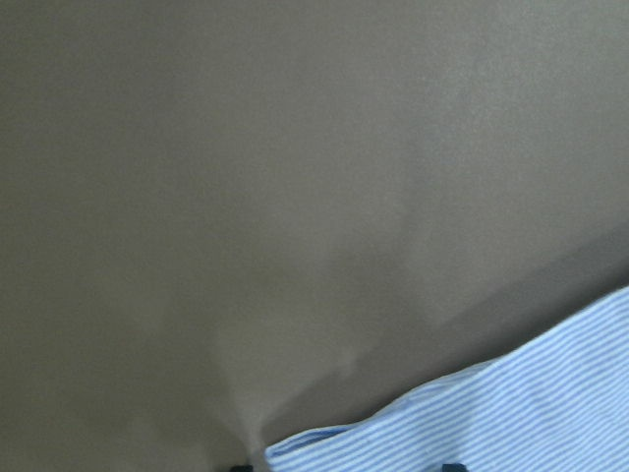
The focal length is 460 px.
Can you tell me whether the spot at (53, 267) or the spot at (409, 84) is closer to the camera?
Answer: spot at (53, 267)
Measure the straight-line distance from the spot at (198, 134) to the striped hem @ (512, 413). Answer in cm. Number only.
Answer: 13.7
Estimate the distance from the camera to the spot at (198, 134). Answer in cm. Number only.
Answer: 14.7
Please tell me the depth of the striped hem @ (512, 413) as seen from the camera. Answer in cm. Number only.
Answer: 15.1
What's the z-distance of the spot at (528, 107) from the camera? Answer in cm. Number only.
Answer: 16.9
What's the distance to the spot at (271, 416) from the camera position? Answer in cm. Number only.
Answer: 14.9
